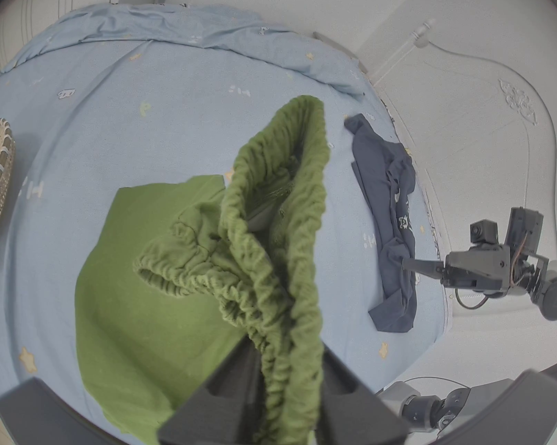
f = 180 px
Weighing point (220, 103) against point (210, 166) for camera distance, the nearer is point (210, 166).
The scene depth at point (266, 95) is 39 cm.
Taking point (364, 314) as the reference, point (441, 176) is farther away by 26 cm.
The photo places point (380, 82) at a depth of 83 cm.
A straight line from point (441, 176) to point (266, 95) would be 71 cm long.
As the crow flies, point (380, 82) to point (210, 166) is 119 cm.
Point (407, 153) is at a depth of 66 cm.
